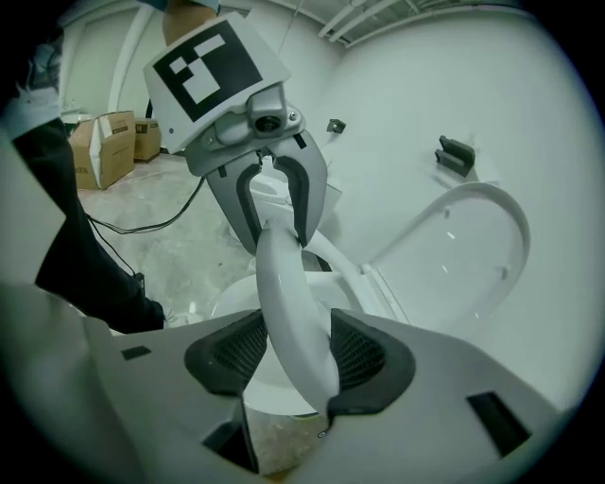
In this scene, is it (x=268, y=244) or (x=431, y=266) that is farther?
(x=431, y=266)

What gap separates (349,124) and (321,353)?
5.148 ft

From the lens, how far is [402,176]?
646 mm

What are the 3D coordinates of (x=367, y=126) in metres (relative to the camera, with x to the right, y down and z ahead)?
(0.526, -0.882, 0.885)

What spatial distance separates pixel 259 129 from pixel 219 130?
3.1 cm

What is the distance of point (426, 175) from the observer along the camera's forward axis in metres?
0.527

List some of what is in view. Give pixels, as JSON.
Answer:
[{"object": "white oval plastic lid", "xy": [463, 254]}]

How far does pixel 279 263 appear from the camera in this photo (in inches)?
4.92

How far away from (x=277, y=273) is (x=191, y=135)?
0.124 m

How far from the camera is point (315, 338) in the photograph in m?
0.100

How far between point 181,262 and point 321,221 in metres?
0.875

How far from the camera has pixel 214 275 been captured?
70.8 centimetres

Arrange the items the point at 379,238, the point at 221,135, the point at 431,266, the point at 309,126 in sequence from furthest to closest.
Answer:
the point at 309,126, the point at 379,238, the point at 431,266, the point at 221,135

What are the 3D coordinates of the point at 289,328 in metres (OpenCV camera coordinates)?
(-0.008, 0.069, 0.100)

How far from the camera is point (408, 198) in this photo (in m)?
0.608

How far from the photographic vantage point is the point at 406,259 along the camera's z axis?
0.424m

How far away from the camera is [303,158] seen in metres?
0.119

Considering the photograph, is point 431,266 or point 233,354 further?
point 431,266
